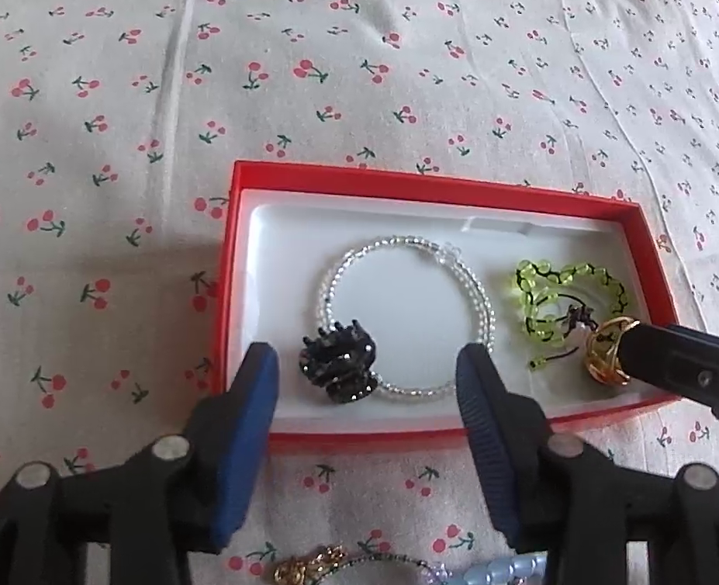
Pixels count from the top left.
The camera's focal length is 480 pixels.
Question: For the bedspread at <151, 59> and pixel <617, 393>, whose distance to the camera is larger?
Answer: Seen from the camera, of the bedspread at <151, 59> and pixel <617, 393> the further one is the bedspread at <151, 59>.

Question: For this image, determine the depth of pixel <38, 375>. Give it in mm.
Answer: From the viewpoint of this photo, pixel <38, 375> is 149 millimetres away.

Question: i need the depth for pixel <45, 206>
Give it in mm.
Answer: From where the picture was taken, pixel <45, 206> is about 172 millimetres away.

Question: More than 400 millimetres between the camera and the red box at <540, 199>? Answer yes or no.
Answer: no

